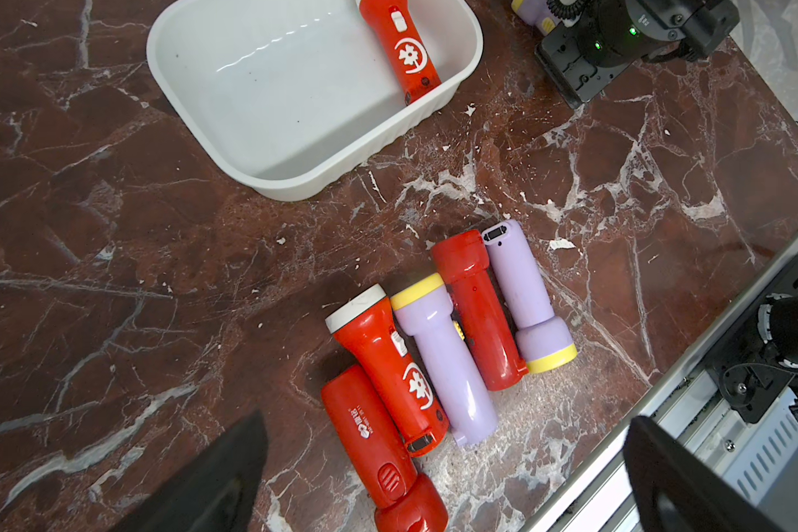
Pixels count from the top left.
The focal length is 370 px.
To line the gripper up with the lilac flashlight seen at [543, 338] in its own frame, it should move 3.2 inches right and 4.9 inches down.
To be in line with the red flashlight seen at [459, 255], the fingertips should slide 0.5 inches right.
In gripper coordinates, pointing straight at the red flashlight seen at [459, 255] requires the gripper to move down.
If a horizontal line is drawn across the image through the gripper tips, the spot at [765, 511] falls below it.
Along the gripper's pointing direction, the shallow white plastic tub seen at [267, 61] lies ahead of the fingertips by 12.2 inches.
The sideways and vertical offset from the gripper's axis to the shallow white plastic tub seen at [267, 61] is 6.4 inches left and 2.3 inches up.
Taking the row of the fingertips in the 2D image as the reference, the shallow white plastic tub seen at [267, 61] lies above it.
